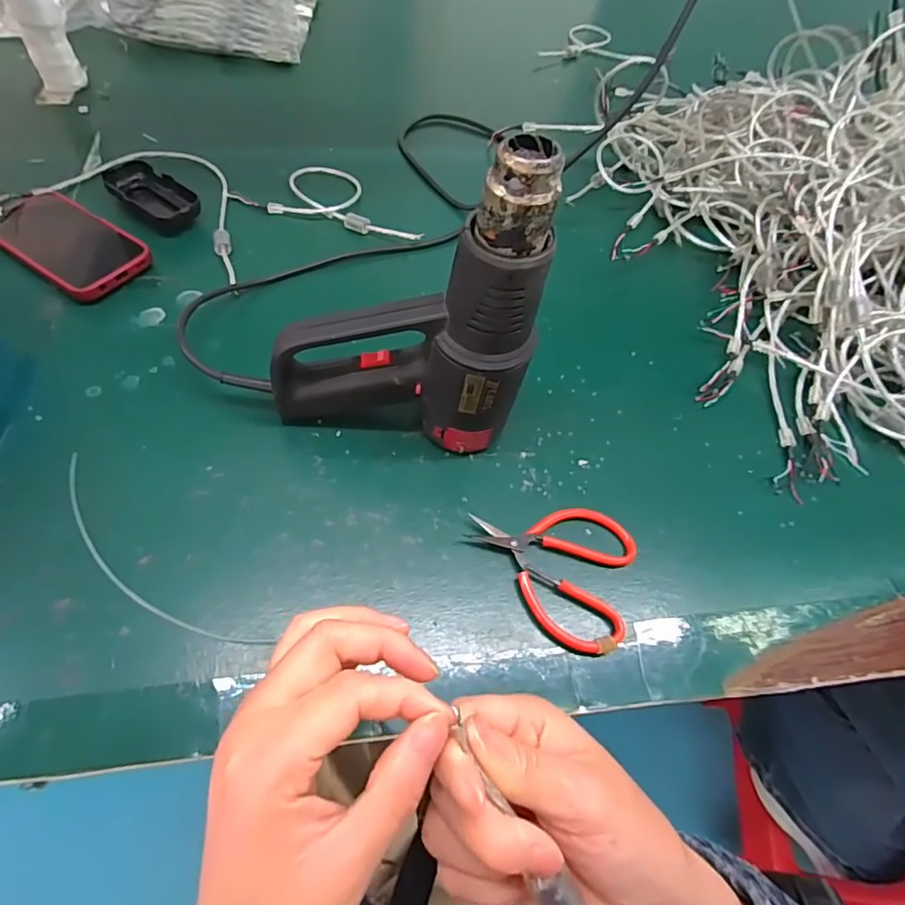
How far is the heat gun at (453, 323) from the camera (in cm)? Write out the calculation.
Endpoints: (495, 137), (495, 439)
Physical size ~ 19.8 cm
Size in pixels = 439 - 137 = 302 px
Focal length ~ 530 px
Depth = focal length * physical size / size in pixels = 530 * 19.8 / 302 = 34.7 cm
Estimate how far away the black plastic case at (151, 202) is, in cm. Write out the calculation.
Endpoints: (107, 170), (190, 227)
Physical size ~ 10.6 cm
Size in pixels = sqrt((190 - 107)**2 + (227 - 170)**2) = 101 px
Depth = focal length * physical size / size in pixels = 530 * 10.6 / 101 = 55.6 cm
